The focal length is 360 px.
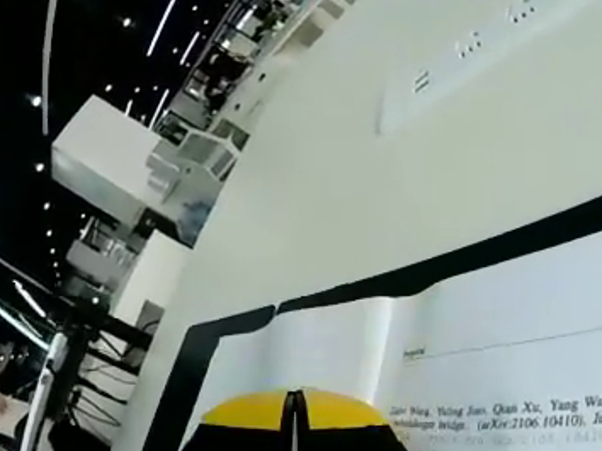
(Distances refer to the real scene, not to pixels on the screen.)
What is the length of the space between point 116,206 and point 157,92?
1917 mm

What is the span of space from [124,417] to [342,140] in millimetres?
432

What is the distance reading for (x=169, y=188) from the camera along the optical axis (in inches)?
156.06

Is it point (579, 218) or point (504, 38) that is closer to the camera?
point (579, 218)

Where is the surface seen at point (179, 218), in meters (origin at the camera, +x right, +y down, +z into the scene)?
(-1.420, -0.085, 4.043)

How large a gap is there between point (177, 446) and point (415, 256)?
0.210 meters

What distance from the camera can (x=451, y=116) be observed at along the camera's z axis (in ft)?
0.528

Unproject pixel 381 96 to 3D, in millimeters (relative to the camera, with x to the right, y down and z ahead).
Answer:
(60, -96, 250)

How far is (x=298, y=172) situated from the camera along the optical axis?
316 mm

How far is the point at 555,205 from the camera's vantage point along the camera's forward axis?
0.089 m

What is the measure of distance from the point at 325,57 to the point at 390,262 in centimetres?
48.3

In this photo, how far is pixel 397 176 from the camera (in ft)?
0.577

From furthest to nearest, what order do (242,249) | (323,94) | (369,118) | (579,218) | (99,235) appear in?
1. (99,235)
2. (323,94)
3. (242,249)
4. (369,118)
5. (579,218)

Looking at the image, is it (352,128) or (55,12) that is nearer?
(352,128)

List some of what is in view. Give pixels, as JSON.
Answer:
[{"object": "printed page", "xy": [579, 399]}]

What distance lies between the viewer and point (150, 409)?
310 mm

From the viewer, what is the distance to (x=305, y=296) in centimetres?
18.6

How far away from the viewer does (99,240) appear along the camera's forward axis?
14.650 feet
